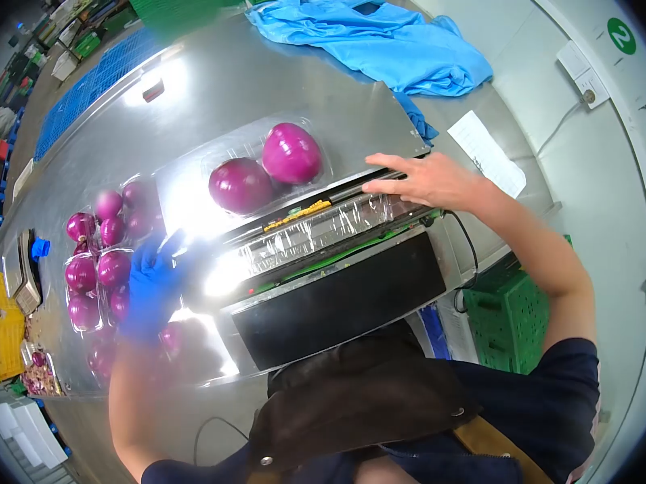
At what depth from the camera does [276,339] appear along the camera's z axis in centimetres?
42.0

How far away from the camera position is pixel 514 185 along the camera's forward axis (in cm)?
55.1

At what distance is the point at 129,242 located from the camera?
472mm

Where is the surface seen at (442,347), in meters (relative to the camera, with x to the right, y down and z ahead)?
(0.587, 0.518, 1.040)

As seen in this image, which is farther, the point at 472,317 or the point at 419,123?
the point at 472,317

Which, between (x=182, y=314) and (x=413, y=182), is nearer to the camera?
(x=413, y=182)

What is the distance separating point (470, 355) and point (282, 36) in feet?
4.301

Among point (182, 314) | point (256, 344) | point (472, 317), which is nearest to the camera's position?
point (256, 344)

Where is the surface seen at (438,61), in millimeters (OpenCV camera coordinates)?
(345, -526, 527)

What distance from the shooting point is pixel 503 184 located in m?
0.557

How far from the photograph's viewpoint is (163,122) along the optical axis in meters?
0.579

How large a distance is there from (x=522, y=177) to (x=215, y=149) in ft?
2.630

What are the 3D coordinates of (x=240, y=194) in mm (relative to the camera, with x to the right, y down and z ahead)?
(-106, -61, 305)

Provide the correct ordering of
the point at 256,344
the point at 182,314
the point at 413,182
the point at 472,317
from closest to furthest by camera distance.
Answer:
the point at 413,182 < the point at 256,344 < the point at 182,314 < the point at 472,317

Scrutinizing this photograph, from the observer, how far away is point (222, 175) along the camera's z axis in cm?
30.5

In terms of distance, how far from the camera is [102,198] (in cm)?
44.2

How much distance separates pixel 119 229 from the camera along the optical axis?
1.508ft

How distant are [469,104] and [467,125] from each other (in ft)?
0.433

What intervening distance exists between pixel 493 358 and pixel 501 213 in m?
0.668

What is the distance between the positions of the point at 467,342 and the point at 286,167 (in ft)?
2.986

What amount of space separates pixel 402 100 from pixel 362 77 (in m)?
0.170

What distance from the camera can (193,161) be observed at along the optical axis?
383mm
